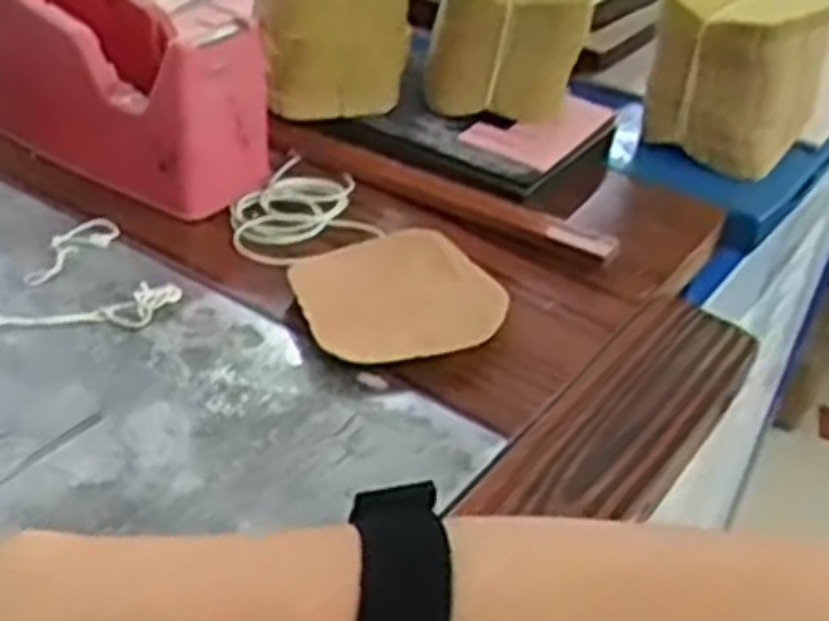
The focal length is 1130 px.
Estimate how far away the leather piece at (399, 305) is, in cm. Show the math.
Endpoints: (313, 338), (502, 285)
Real span ≈ 9.2 cm
Apparent span = √((502 − 313)² + (338 − 285)²) = 196 px
Depth = focal length × real span / apparent span = 1130 × 9.2 / 196 = 53.0 cm
